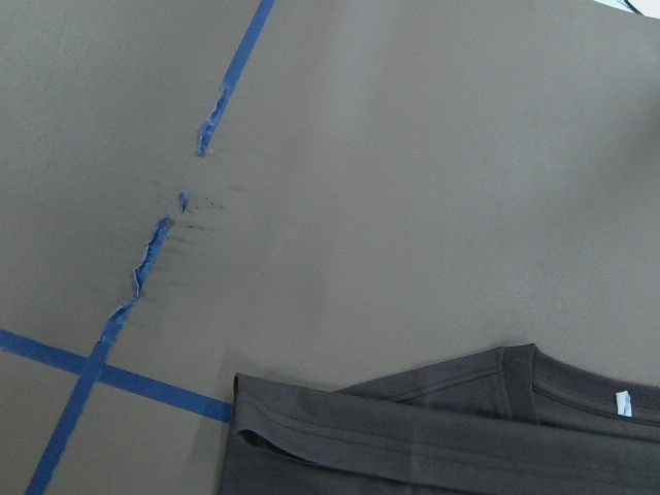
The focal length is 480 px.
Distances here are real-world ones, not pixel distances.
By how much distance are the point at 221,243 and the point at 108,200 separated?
0.08 m

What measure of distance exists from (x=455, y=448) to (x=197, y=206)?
0.701 ft

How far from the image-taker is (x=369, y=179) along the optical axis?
328 mm

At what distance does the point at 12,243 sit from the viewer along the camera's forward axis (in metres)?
0.28

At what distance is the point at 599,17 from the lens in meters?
0.40

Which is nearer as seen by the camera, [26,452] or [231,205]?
[26,452]

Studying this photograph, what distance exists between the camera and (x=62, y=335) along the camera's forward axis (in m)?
0.27

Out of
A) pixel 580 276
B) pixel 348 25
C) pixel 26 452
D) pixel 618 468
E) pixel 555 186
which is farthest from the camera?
pixel 348 25

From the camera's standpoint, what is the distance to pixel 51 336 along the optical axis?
27.1cm

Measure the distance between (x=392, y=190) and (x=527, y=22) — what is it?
20.0cm

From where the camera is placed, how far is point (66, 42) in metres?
0.34

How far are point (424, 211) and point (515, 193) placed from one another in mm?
69

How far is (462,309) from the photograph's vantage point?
305 mm

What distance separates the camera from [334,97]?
347mm

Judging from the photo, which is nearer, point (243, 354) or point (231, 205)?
point (243, 354)

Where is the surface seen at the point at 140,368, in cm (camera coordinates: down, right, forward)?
(6.7, -10.7, 27.1)

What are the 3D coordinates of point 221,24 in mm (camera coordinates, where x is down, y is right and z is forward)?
(-168, -81, 356)

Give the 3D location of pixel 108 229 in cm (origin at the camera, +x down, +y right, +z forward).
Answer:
(-1.3, -13.6, 29.5)

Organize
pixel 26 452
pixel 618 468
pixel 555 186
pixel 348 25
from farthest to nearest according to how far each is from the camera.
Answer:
pixel 348 25
pixel 555 186
pixel 618 468
pixel 26 452

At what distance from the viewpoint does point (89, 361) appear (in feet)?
0.88

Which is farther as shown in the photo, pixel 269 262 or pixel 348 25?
pixel 348 25

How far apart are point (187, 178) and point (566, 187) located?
265 mm

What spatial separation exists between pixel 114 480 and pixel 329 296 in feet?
0.50
